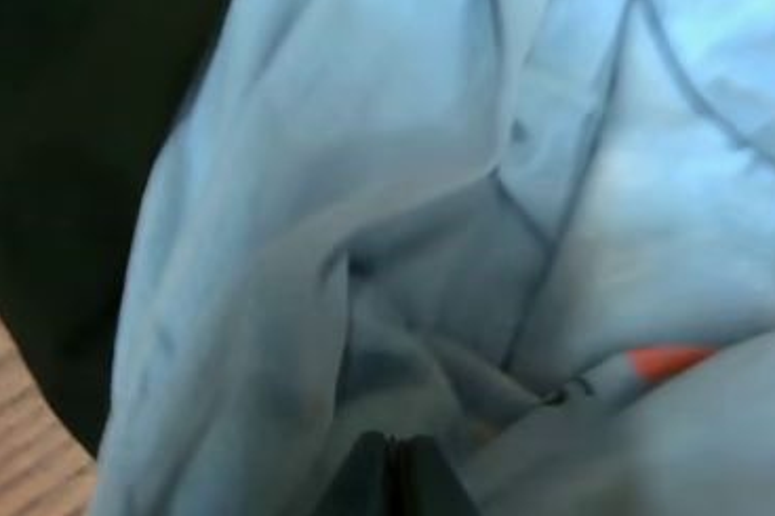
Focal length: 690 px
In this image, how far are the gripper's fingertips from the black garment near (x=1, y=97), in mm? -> 106 millimetres
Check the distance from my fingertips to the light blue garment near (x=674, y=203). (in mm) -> 109 millimetres
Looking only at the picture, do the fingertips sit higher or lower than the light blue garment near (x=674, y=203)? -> lower
